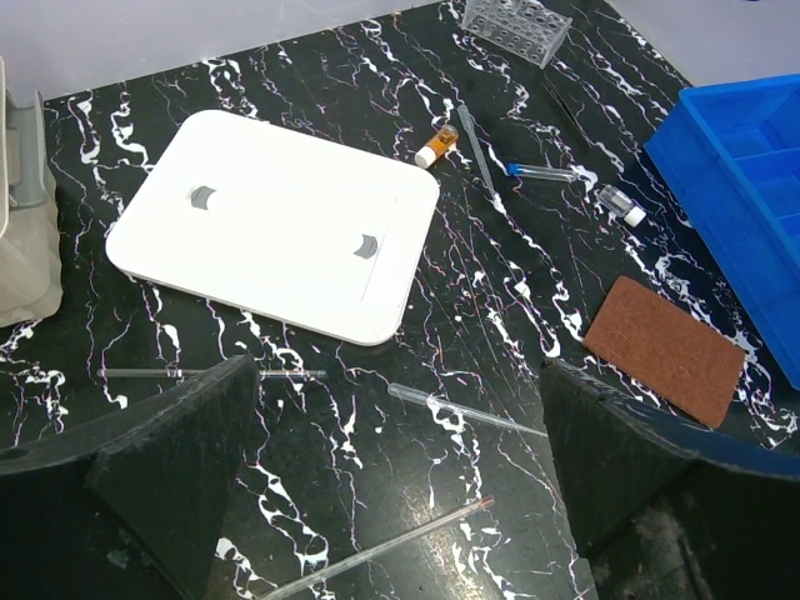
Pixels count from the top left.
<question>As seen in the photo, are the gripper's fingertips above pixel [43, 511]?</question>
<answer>Yes.</answer>
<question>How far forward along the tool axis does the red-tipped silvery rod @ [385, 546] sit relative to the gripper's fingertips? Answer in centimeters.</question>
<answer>Approximately 2.3 centimeters.</answer>
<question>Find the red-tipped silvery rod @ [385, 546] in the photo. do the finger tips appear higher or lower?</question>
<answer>In the photo, the finger tips appear higher than the red-tipped silvery rod @ [385, 546].</answer>
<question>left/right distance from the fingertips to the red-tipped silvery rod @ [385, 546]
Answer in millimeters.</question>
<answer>Looks like 11 millimeters left.</answer>
